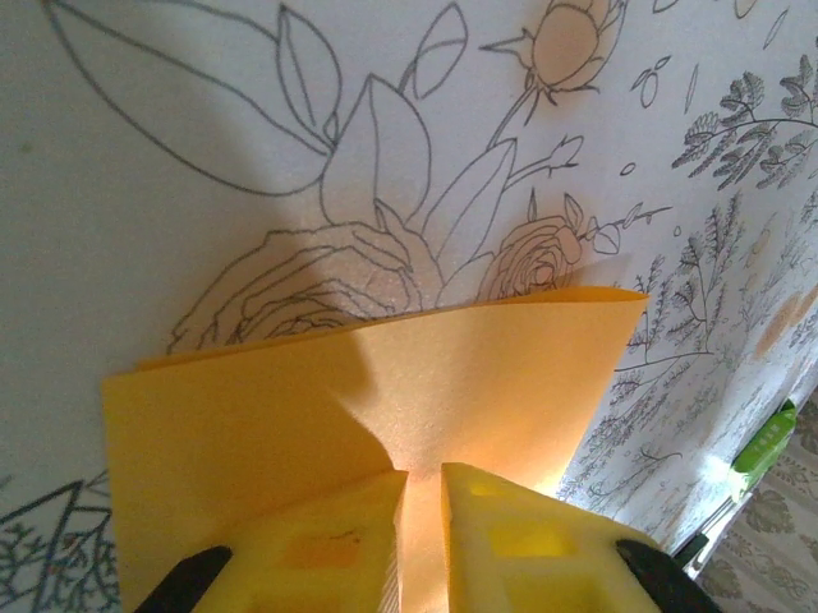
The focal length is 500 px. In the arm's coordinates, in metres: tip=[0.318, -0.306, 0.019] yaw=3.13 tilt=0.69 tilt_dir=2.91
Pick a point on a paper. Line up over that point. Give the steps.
Paper: at (492, 386)
Where the gripper would land: (417, 483)
Error right in the picture ≈ 0.018 m
Error up in the picture ≈ 0.015 m
Picture right, in the arm's axes = (cos(yaw), sin(yaw)) = (cos(3.13), sin(3.13)) = (-1.000, 0.012)
Picture up, in the arm's axes = (-sin(yaw), cos(yaw)) = (-0.012, -1.000)
Move = error right × picture right + error up × picture up = 0.018 × (-1.000, 0.012) + 0.015 × (-0.012, -1.000) = (-0.018, -0.015) m
Target = tip + move = (0.318, -0.306) + (-0.018, -0.015) = (0.300, -0.321) m
Distance to move = √((-0.018)² + (-0.015)²) = 0.023 m
Already lined up (within 0.02 m)? 0.023 ≥ 0.02, so no
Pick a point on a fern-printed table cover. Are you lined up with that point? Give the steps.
Fern-printed table cover: at (239, 171)
Where the gripper would land: (417, 483)
Error right in the picture ≈ -0.021 m
Error up in the picture ≈ 0.065 m
Picture right, in the arm's axes = (cos(yaw), sin(yaw)) = (cos(3.13), sin(3.13)) = (-1.000, 0.012)
Picture up, in the arm's axes = (-sin(yaw), cos(yaw)) = (-0.012, -1.000)
Move = error right × picture right + error up × picture up = -0.021 × (-1.000, 0.012) + 0.065 × (-0.012, -1.000) = (0.020, -0.065) m
Target = tip + move = (0.318, -0.306) + (0.020, -0.065) = (0.338, -0.371) m
Distance to move = √(0.020² + (-0.065)²) = 0.068 m
Lined up (within 0.02 m)? 0.068 ≥ 0.02, so no
